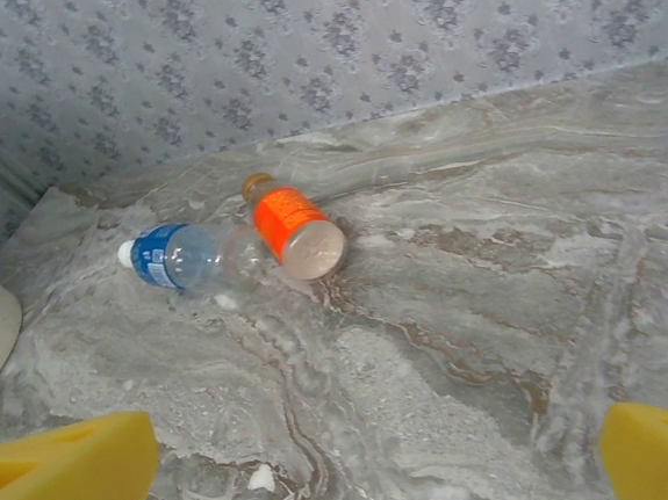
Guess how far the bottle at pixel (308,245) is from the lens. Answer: about 15.0 inches
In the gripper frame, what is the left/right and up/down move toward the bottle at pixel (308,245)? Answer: 2.1 inches left, 3.2 inches down
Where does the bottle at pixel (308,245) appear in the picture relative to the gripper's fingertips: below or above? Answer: above
